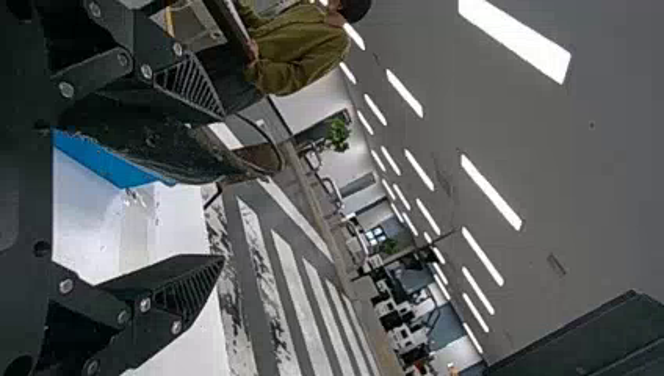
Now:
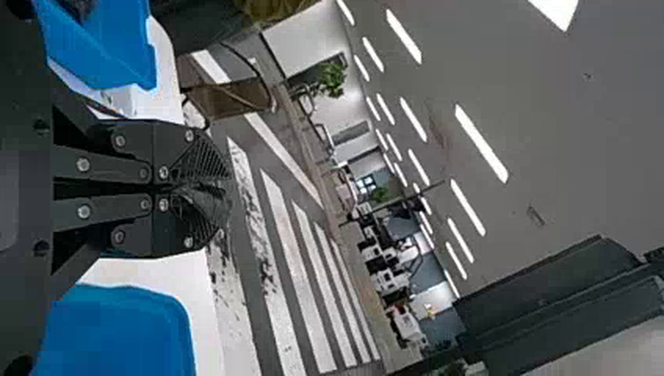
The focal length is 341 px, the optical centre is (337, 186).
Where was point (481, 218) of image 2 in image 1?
[498, 267]
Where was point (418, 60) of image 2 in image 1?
[420, 113]
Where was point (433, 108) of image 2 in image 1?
[438, 157]
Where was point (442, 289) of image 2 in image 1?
[463, 344]
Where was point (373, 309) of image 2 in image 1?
[391, 370]
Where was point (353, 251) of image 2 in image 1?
[366, 307]
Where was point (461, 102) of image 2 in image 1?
[466, 151]
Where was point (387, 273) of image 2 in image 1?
[404, 329]
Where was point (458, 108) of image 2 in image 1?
[463, 157]
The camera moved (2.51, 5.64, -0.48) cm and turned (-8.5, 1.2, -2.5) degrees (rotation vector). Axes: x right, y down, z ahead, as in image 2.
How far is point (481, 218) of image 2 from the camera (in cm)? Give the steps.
Match in image 1: (498, 267)
Lens distortion: small
Corrected for the turn = (498, 267) rotated by (8.5, -1.2, 2.5) degrees = (483, 221)
Parallax in y = 221 − 218 = 3 px, too small to triangulate
Estimated depth ≈ 603.8 cm
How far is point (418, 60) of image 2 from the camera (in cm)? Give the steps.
Match in image 1: (420, 113)
Lens distortion: small
Corrected for the turn = (420, 113) rotated by (8.5, -1.2, 2.5) degrees = (420, 62)
Parallax in x = 420 − 418 = 2 px, too small to triangulate
Estimated depth ≈ 540.7 cm
